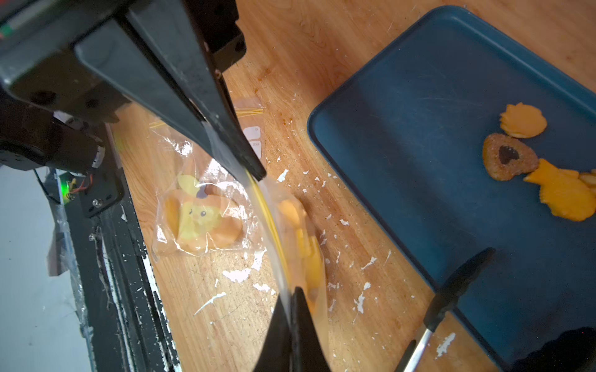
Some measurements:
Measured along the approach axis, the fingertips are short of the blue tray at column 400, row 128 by 21.4 cm.
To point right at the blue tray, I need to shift 14.2 cm to the right and 2.3 cm up.
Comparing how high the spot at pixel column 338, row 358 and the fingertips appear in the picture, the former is lower.
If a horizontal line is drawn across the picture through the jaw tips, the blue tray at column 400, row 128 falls above it.
